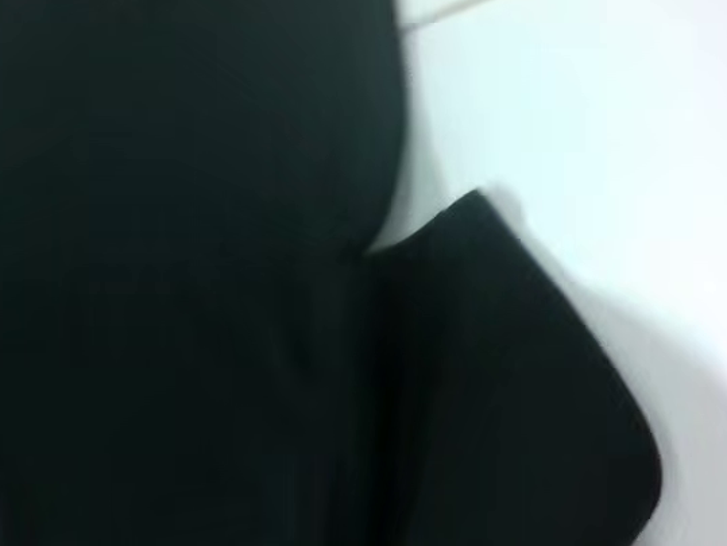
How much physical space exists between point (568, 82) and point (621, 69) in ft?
0.055

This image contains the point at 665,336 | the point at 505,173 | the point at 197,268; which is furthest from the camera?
the point at 197,268

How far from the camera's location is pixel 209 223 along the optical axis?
317 mm

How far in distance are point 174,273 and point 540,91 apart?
0.151 metres

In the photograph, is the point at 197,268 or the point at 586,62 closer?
the point at 586,62

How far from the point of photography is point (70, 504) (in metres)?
0.290

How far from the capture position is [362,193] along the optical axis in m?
0.289

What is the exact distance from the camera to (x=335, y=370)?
26.3 centimetres

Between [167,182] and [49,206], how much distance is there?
0.066m

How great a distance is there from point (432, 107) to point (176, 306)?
12.0 cm

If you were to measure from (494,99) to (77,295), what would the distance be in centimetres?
18.3

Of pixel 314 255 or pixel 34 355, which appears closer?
pixel 314 255

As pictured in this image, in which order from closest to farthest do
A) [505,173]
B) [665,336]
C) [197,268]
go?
1. [665,336]
2. [505,173]
3. [197,268]

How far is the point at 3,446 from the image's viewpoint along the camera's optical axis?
316 millimetres

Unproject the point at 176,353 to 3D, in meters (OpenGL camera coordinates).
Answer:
(-0.068, -0.029, -0.297)

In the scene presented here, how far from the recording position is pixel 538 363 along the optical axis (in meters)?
0.233

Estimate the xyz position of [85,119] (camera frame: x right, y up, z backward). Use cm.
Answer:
(-12.9, 7.1, -37.9)

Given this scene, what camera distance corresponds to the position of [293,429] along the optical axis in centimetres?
26.2

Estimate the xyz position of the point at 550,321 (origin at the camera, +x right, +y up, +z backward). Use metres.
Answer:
(0.054, -0.014, -0.237)

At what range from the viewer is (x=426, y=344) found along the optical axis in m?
0.253

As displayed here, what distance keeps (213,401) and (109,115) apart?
162 mm

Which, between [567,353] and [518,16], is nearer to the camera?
[567,353]

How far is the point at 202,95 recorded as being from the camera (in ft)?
1.147
